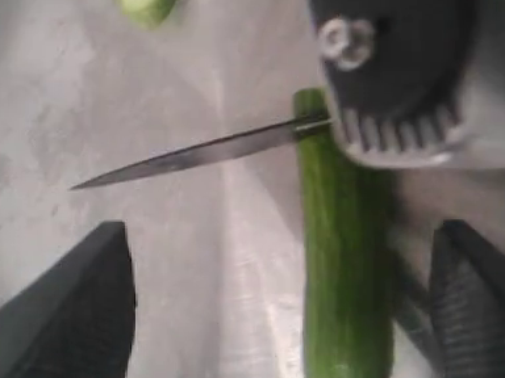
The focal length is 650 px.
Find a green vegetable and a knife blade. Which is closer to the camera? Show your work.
Green vegetable: pixel (346, 196), depth ≈ 18.2 cm
Knife blade: pixel (246, 143), depth ≈ 22.3 cm
Compare the depths: 18.2 < 22.3
Answer: green vegetable
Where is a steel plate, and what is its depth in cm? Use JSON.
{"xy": [48, 92], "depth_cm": 26.8}
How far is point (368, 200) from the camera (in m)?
0.184
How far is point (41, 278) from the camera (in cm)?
9.4
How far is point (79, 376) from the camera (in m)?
0.090
